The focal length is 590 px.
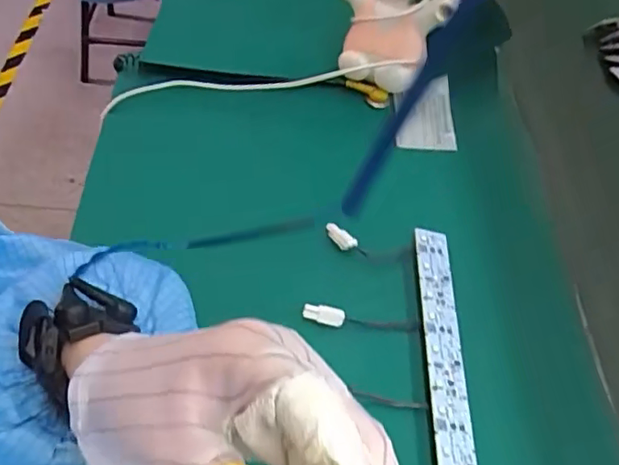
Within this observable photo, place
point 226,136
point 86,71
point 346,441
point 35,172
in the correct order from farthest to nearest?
point 86,71 > point 35,172 > point 226,136 > point 346,441

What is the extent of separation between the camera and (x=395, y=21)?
54.3cm

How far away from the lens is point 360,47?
558 mm

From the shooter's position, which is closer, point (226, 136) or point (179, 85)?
point (179, 85)

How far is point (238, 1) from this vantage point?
3.558ft

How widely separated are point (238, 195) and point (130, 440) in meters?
0.481

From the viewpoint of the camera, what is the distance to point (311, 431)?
16.6 centimetres

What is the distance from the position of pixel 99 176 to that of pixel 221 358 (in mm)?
475

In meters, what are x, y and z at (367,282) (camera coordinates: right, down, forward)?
(0.042, 0.037, 0.440)

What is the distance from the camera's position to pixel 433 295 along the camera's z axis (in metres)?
0.418

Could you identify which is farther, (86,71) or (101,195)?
(86,71)

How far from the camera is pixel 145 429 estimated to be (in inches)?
7.50

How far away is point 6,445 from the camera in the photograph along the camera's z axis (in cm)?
24.2

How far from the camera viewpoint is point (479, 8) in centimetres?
52.3

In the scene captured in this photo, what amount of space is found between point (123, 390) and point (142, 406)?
0.013 metres

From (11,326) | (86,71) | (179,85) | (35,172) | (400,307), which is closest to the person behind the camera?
(11,326)

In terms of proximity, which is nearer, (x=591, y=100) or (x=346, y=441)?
(x=346, y=441)

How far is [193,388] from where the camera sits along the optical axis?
0.190m

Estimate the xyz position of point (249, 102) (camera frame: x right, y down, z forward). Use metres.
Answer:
(-0.057, -0.123, 0.556)

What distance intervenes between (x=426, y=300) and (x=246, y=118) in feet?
0.876

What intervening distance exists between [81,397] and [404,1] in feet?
1.475

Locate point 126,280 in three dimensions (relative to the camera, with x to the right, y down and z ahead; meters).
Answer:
(-0.101, 0.026, 0.314)

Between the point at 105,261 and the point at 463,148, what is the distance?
34.3 cm
